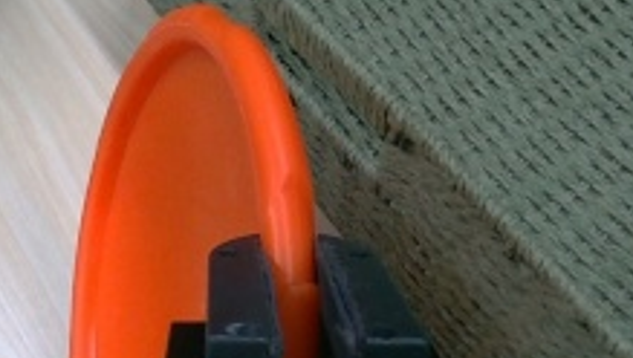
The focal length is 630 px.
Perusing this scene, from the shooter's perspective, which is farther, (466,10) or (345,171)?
(466,10)

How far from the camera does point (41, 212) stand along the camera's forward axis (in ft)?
1.081

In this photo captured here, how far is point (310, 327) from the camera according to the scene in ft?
0.296

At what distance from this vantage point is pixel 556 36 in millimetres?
386

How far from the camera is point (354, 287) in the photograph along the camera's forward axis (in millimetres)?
86

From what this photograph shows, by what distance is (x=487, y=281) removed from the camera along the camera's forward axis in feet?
0.745

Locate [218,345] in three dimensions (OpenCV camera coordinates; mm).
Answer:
(-12, 20, 72)

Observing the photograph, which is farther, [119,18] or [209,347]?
[119,18]

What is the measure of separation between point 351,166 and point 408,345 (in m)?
0.200

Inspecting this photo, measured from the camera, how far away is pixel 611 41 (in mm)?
384

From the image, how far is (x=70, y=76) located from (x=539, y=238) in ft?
0.911

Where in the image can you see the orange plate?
(169,226)

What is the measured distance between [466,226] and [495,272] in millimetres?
18

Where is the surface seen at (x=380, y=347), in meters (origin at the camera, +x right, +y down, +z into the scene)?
(0.007, 0.019, 0.072)

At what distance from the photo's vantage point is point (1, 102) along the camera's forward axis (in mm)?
363

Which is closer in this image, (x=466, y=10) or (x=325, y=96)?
(x=325, y=96)

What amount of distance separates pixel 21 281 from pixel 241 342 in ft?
0.924

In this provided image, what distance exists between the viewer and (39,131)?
354 millimetres
